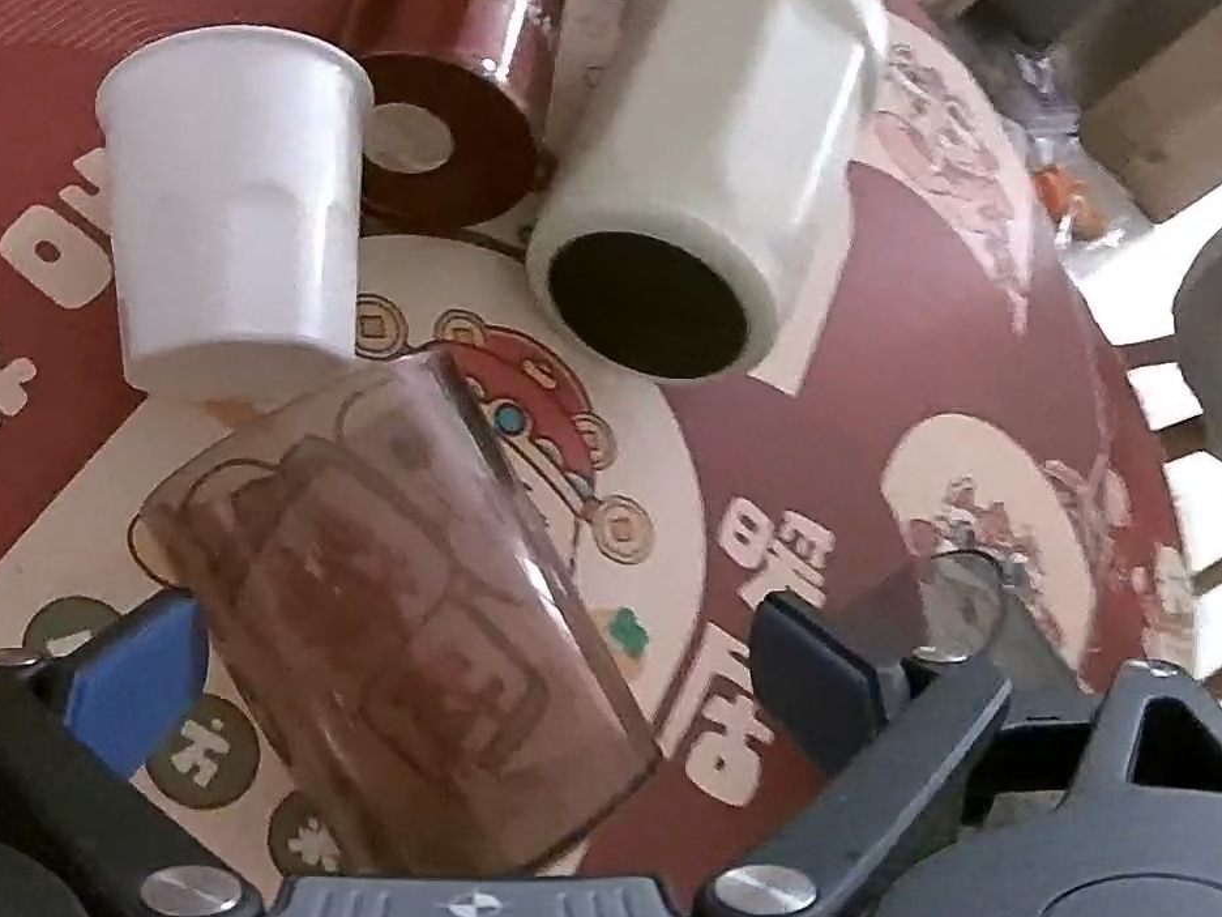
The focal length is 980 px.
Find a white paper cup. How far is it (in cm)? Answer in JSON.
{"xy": [234, 126], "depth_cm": 18.2}
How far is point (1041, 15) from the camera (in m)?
1.443
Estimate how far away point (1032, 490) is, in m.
0.343
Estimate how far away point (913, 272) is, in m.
0.364
